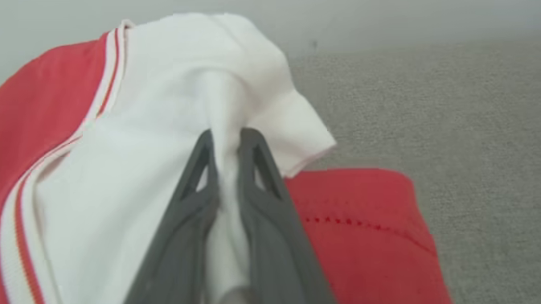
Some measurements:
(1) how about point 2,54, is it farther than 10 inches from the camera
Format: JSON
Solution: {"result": true}
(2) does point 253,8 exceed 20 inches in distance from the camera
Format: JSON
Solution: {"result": false}
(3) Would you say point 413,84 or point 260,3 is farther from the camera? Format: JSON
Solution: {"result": "point 260,3"}
